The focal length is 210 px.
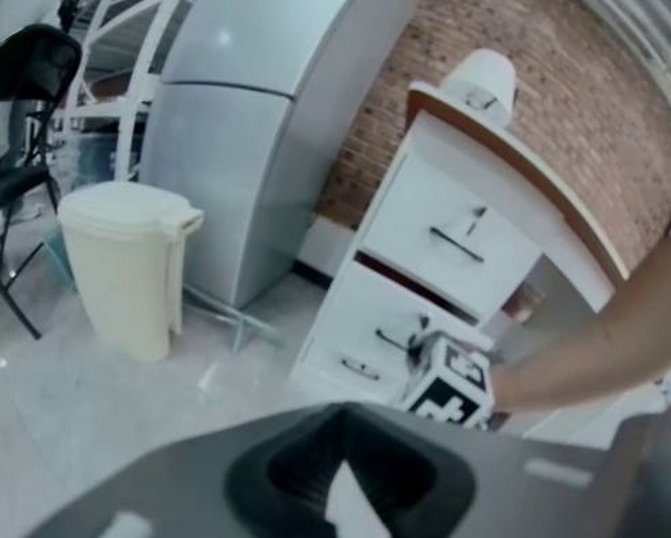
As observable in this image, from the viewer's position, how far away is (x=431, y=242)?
13.37 inches

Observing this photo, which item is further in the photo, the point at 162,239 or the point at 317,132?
the point at 317,132

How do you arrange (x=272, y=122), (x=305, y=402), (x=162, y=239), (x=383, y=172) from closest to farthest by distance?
(x=162, y=239), (x=272, y=122), (x=305, y=402), (x=383, y=172)

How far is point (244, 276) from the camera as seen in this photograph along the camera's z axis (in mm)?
600

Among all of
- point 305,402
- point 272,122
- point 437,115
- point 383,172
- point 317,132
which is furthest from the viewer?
point 383,172

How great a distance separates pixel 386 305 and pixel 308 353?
0.298 m

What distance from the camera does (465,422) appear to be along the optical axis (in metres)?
0.137

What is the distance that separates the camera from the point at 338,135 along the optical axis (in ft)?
2.519

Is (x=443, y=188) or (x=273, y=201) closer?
(x=443, y=188)

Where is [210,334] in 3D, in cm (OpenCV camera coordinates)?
(-40.6, 20.1, 58.8)

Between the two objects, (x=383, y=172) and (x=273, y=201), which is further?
(x=383, y=172)

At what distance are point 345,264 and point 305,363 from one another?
0.320m

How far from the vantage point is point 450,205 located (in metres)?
0.313

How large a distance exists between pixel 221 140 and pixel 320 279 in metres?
0.789

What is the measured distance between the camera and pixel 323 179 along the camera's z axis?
0.889 m

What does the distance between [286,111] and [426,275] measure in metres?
0.444

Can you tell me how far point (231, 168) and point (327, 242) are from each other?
2.140ft

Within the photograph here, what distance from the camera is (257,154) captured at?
0.434 meters

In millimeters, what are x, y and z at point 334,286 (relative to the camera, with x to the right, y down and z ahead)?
(-3, 35, 430)

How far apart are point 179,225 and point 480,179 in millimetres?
522

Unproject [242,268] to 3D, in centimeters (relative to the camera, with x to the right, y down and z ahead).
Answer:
(-26.4, -0.6, 56.1)

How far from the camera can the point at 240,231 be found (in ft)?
1.667

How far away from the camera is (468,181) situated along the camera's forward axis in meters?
0.299
